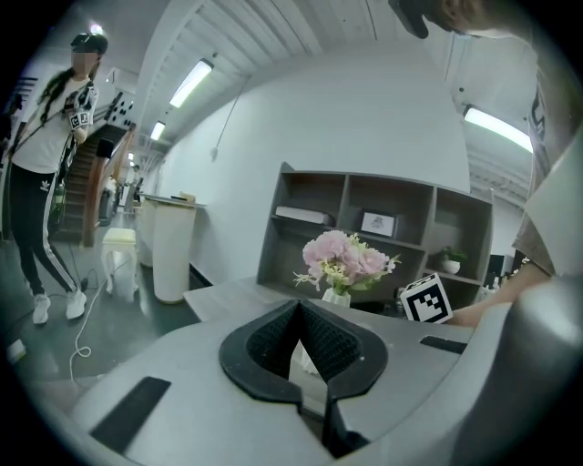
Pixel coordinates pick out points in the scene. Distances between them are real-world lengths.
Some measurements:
> Now find how far the spot at pixel (183, 172) is from the spot at pixel (297, 164).
205.2 cm
> quick check: the spot at pixel (179, 155) or the spot at pixel (250, 135) closer to cam?
The spot at pixel (250, 135)
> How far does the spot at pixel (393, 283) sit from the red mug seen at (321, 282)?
Red mug not visible
